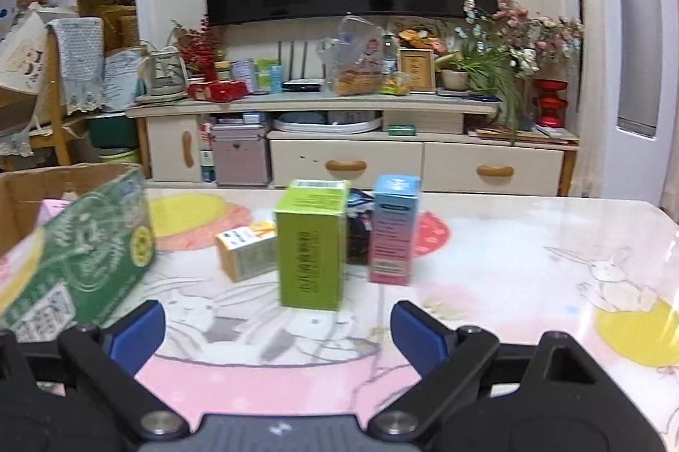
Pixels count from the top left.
Width-wise, the blue-and-pink box seen at 394,233 comes in at 4 cm.
Between the green box seen at 310,244 and the TV cabinet, the object deeper in the scene is the TV cabinet.
In this image, the depth of the pink rabbit-print tablecloth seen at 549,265 is roughly 31 cm.
The small orange-and-white box seen at 246,250 and the blue-and-pink box seen at 394,233 are 12 cm apart.
